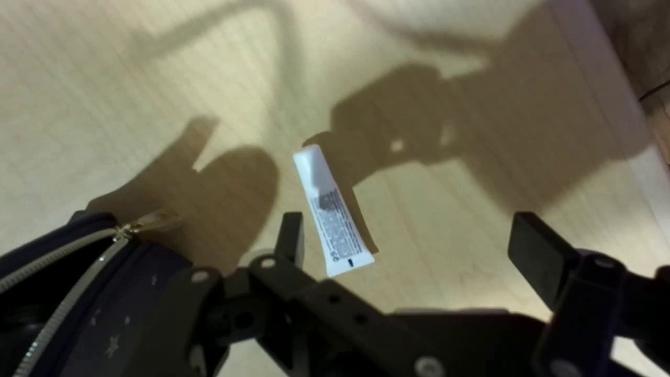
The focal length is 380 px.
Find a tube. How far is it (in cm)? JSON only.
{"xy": [333, 211], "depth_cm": 19.3}
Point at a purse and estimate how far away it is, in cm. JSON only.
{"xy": [104, 319], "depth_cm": 13.3}
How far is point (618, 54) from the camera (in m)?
0.193
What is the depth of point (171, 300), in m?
0.097
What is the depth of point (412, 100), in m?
0.191
